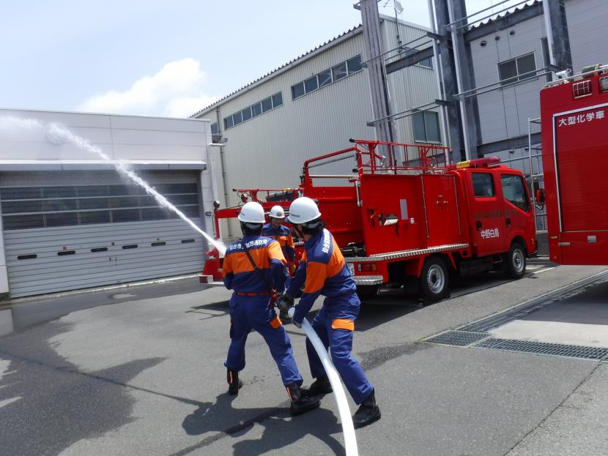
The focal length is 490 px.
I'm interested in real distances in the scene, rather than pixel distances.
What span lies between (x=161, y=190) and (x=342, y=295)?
15631 millimetres

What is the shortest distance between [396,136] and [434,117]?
3.47 m

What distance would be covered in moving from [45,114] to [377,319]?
545 inches

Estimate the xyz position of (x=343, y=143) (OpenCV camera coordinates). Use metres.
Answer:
(1.57, -3.38, 19.61)

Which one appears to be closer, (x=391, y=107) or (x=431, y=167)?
(x=431, y=167)

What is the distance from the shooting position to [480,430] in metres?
3.55

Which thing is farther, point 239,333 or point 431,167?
point 431,167

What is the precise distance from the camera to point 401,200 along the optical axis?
27.4 ft

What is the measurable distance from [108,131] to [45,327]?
925 cm

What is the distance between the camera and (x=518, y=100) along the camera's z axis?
1497cm

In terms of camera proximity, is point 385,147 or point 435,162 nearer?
point 435,162

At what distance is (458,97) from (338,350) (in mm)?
12080

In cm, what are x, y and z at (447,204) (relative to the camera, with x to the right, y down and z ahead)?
(268, -44, 911)

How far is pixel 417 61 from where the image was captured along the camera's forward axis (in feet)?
52.5

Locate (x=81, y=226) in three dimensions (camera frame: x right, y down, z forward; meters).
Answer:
(-7.61, -0.05, 16.73)

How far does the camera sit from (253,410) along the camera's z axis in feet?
14.3

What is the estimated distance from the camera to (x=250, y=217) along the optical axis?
471 centimetres

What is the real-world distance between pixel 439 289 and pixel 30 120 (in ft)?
46.5

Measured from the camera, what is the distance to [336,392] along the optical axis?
12.2 ft

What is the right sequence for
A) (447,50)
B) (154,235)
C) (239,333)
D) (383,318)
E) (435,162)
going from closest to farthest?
(239,333) → (383,318) → (435,162) → (447,50) → (154,235)

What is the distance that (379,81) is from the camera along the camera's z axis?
16.4 meters

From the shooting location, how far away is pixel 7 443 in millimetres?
4086

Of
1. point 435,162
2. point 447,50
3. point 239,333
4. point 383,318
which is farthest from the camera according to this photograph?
point 447,50
